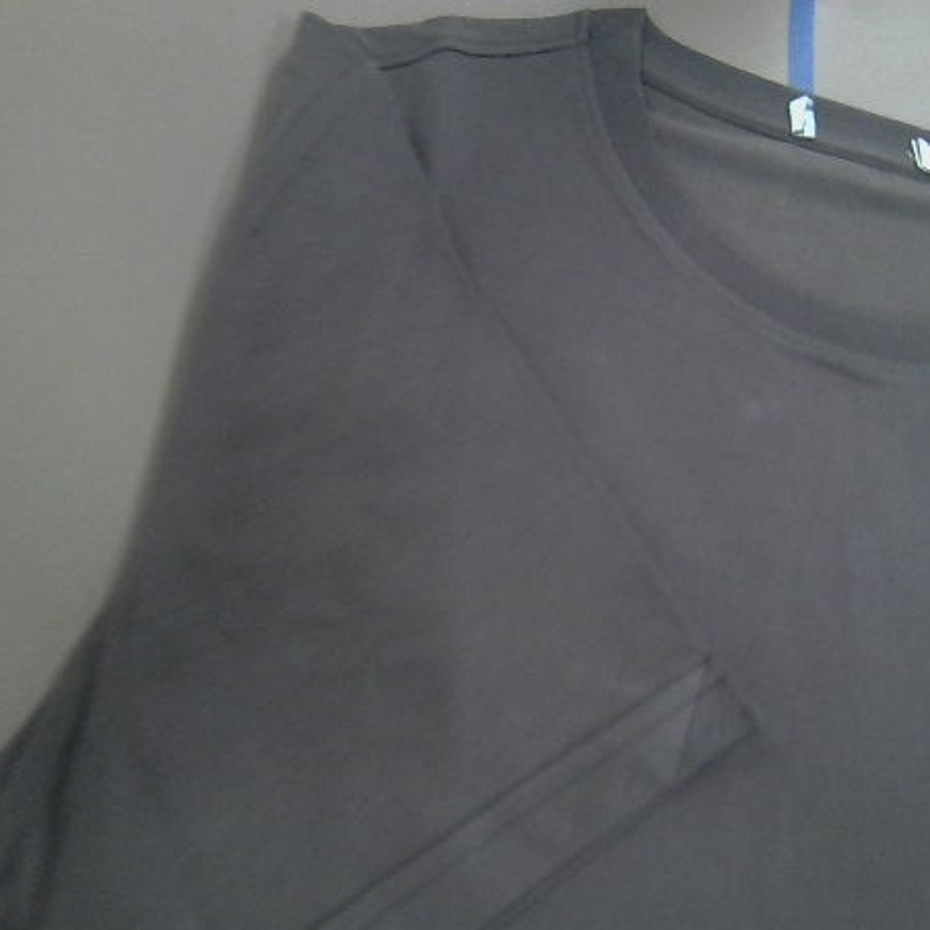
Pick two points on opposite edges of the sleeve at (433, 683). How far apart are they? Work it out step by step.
Real span ≈ 15.1 cm
Opposite edges: (133, 531), (659, 798)
Apparent span = √((659 − 133)² + (798 − 531)²) = 590 px
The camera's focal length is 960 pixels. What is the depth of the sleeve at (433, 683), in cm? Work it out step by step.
Depth = focal length × real span ÷ apparent span = 960 × 15.1 ÷ 590 = 24.6 cm
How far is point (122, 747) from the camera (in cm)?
22.3
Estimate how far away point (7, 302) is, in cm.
24.7
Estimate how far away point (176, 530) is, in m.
0.241
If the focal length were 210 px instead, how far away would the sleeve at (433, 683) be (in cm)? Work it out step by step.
Depth = focal length × real span ÷ apparent span = 210 × 15.1 ÷ 590 = 5.4 cm
